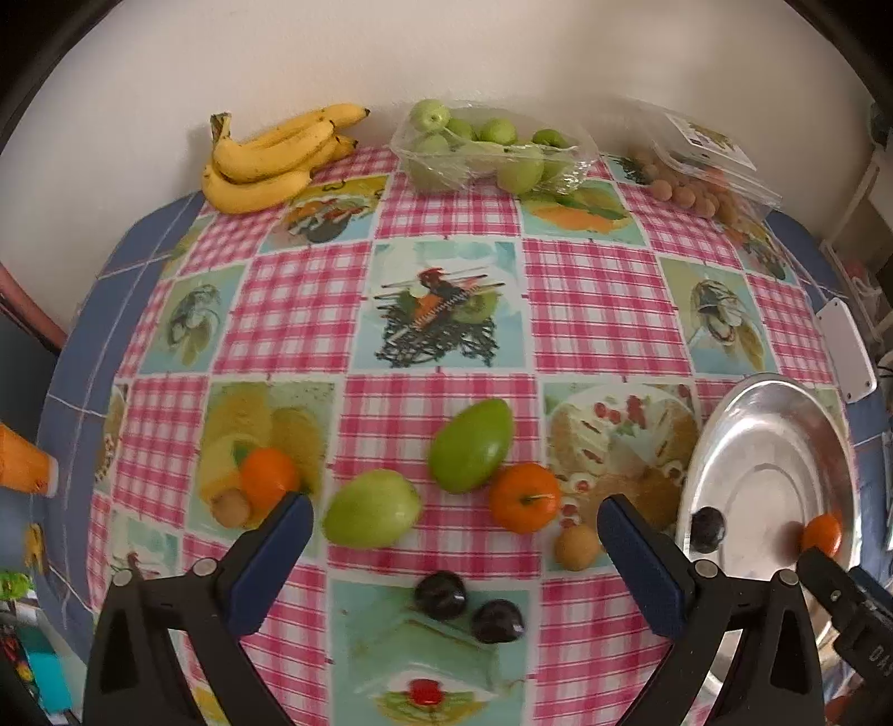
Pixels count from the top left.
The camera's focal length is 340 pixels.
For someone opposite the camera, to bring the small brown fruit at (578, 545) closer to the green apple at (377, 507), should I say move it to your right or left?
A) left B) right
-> B
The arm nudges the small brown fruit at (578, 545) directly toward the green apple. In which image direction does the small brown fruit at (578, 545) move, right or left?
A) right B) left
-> B
